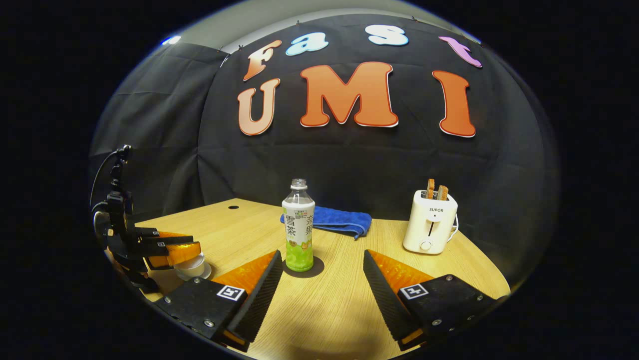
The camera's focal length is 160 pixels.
- The spot at pixel (429, 257) and the spot at pixel (203, 201): distance?
A: 477.5 centimetres B: 58.8 centimetres C: 237.5 centimetres D: 118.1 centimetres
- D: 118.1 centimetres
- What's the range from the camera to the spot at pixel (429, 257)?
A: 30.3 centimetres B: 60.5 centimetres
- A: 30.3 centimetres
- How far away from the viewer does the spot at pixel (352, 268) sit?
A: 30.3 centimetres B: 17.5 centimetres
- A: 30.3 centimetres
- Nearer to camera: the spot at pixel (302, 119), or the spot at pixel (203, 201)?
A: the spot at pixel (203, 201) B: the spot at pixel (302, 119)
- B: the spot at pixel (302, 119)
- Which of these two is further from the camera: the spot at pixel (421, 104), the spot at pixel (208, 182)?
A: the spot at pixel (421, 104) B: the spot at pixel (208, 182)
- B: the spot at pixel (208, 182)
- Q: distance between the spot at pixel (208, 182) and the spot at pixel (421, 104)?
A: 58.3 centimetres B: 14.4 centimetres C: 29.0 centimetres D: 117.4 centimetres
- D: 117.4 centimetres
- How far away does the spot at pixel (406, 126) sit from the point where this was shot?
A: 43.5 centimetres B: 24.7 centimetres
- A: 43.5 centimetres
- From the spot at pixel (302, 119), how far is the spot at pixel (352, 268)?
A: 122.9 centimetres B: 263.6 centimetres C: 26.7 centimetres D: 57.3 centimetres
- D: 57.3 centimetres
